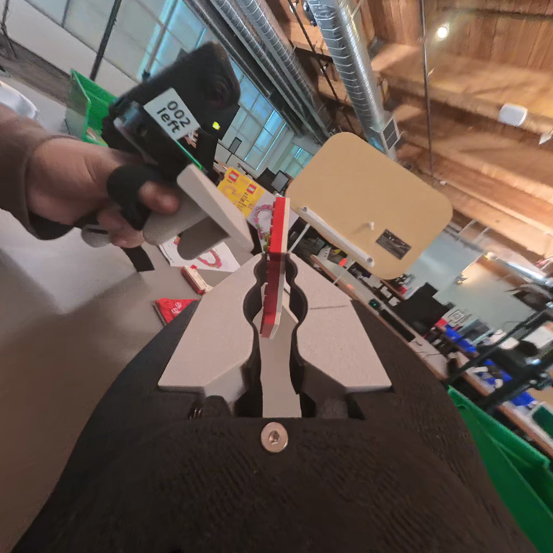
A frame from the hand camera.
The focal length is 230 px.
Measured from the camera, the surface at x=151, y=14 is 484.9 cm away.
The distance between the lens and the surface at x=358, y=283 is 219.4 cm.
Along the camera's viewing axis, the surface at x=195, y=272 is 33.6 cm out.
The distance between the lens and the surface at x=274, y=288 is 14.3 cm.
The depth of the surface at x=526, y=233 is 492.8 cm.
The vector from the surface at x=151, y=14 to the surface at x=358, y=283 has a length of 701.3 cm.
